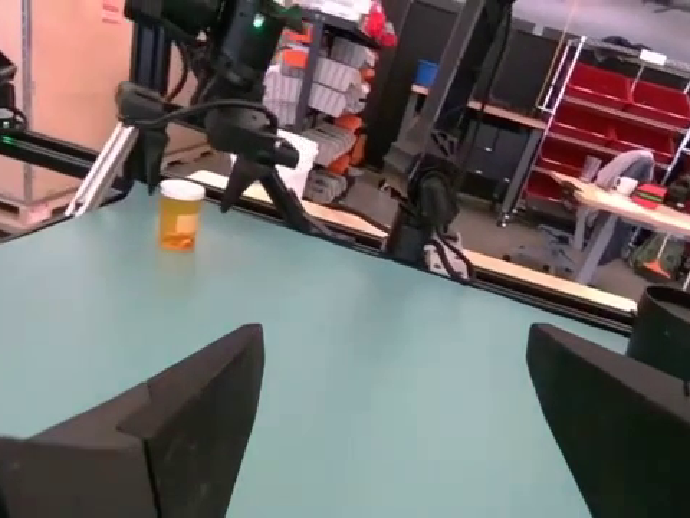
[request] Checking: how far is the point at [633, 141] from my camera right now, in meters?
[reply] ~3.61 metres
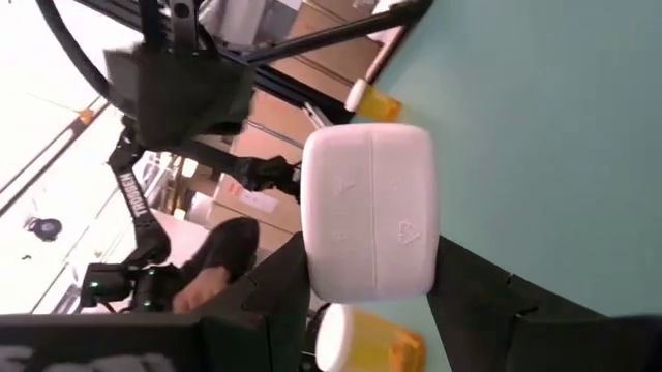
[request] Checking: how far is the point at [609, 284] from my camera right now, in meters?
[reply] ~0.14 metres
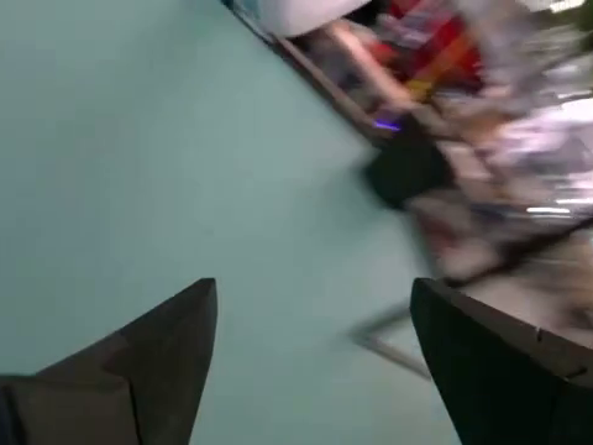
[request] Checking: how far is the point at [395, 425] from my camera right now, in meters?
[reply] ~0.26 metres
